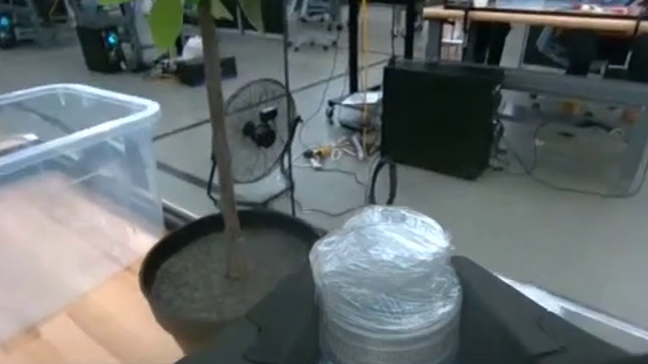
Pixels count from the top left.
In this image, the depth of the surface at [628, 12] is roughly seven feet.
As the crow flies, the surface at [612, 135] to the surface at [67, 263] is nine feet.
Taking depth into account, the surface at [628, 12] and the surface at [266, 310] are eight feet apart.
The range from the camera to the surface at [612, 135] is seven feet.
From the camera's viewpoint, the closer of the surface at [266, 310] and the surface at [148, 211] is the surface at [266, 310].
